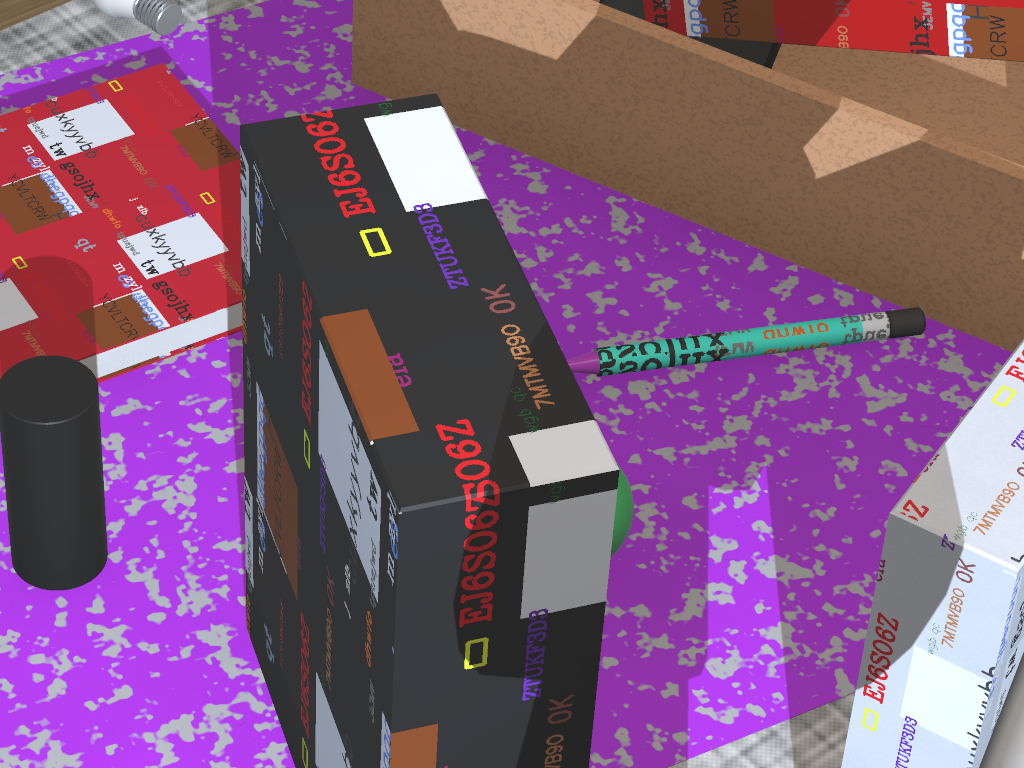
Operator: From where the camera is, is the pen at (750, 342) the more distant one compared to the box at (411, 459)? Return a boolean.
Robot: True
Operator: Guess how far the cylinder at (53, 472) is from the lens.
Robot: Roughly 96.8 centimetres.
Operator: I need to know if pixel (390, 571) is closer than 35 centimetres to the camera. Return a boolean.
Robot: False
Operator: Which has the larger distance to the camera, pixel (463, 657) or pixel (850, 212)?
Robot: Pixel (850, 212).
